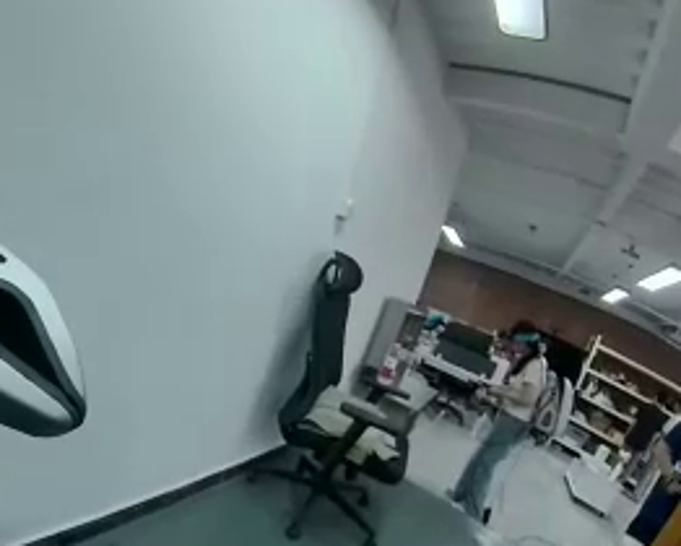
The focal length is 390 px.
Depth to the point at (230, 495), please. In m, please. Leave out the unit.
1.477
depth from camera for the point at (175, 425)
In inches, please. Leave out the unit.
45.6
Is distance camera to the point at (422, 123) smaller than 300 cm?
yes
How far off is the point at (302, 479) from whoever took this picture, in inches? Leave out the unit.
65.5
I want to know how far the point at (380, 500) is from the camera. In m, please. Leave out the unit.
2.010
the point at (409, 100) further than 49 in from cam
yes
